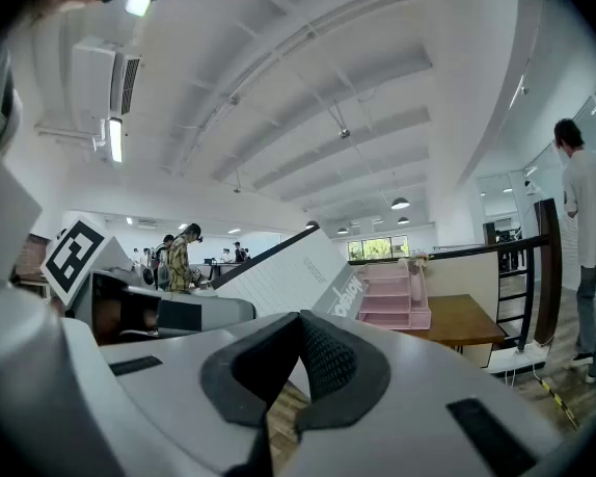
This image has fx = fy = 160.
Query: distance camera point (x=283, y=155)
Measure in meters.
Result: Depth: 3.829 meters.
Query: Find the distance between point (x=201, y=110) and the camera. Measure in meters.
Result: It's about 1.830 meters away.
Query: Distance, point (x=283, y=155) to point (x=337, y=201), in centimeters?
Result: approx 297.6 centimeters
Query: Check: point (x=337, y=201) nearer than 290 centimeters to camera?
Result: no
